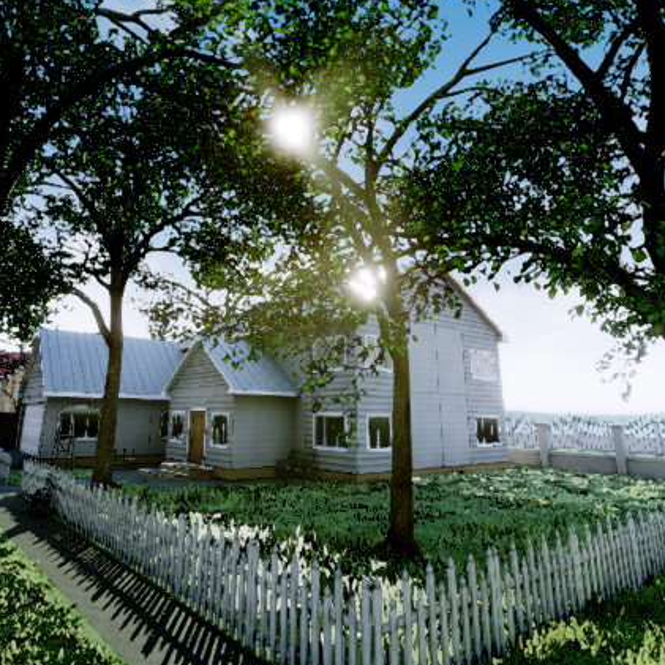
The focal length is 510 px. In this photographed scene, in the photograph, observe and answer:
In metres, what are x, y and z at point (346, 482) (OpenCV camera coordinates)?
(0.42, 5.21, 18.88)

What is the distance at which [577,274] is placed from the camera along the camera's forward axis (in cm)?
461

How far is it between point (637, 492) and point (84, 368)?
23.7 metres

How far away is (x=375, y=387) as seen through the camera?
20.2 m

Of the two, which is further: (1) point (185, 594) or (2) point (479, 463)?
(2) point (479, 463)

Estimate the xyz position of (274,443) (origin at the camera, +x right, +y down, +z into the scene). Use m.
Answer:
(-2.48, 4.41, 21.35)

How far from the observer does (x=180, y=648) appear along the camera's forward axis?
6.31 m

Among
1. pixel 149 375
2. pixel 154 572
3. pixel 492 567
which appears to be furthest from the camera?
pixel 149 375

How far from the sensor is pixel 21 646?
20.3 feet

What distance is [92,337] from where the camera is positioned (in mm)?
27160

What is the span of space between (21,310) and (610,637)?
49.1 ft

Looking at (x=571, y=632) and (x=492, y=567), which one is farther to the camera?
(x=571, y=632)

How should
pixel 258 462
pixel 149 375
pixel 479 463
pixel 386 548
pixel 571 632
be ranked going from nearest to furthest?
pixel 571 632 → pixel 386 548 → pixel 258 462 → pixel 479 463 → pixel 149 375

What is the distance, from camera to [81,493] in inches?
470

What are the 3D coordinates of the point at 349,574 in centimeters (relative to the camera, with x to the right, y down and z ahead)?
(24, 383, 874)

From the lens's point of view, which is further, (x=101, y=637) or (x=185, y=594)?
(x=185, y=594)

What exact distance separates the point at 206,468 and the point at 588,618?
1618 cm

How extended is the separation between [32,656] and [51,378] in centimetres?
2010

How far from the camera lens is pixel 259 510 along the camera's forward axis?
533 inches

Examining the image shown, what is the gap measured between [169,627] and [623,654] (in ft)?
17.5

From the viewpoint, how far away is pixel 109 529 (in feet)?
33.8

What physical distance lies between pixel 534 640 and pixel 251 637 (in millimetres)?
3333

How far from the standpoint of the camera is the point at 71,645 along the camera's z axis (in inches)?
245
